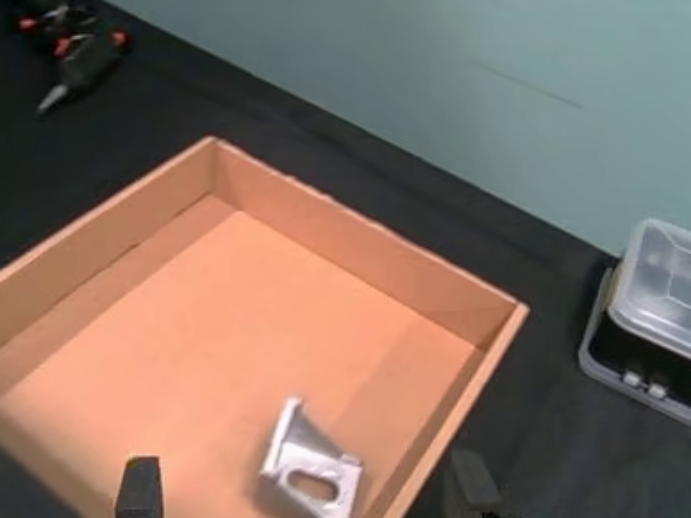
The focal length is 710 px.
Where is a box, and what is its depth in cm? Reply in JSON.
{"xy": [218, 292], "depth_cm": 37.8}
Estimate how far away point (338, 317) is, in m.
0.38
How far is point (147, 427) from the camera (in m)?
0.31
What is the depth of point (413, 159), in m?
0.49
